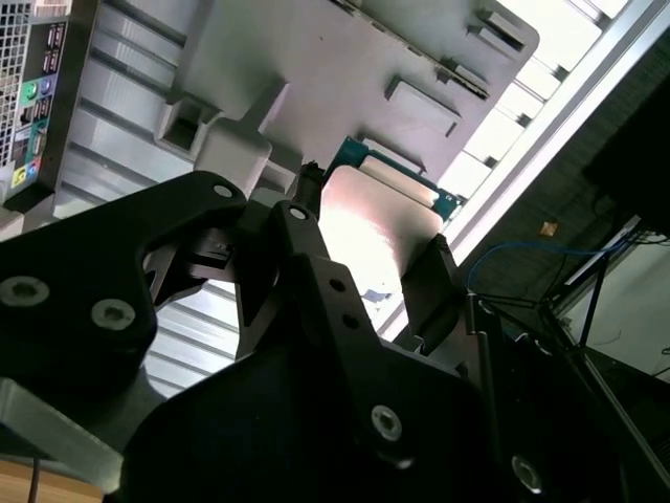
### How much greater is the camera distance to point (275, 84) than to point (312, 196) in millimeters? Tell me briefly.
Roughly 157 millimeters.

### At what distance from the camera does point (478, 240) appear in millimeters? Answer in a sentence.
It's about 380 millimeters away.

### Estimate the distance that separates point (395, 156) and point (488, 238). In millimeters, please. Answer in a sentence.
It's about 1081 millimeters.

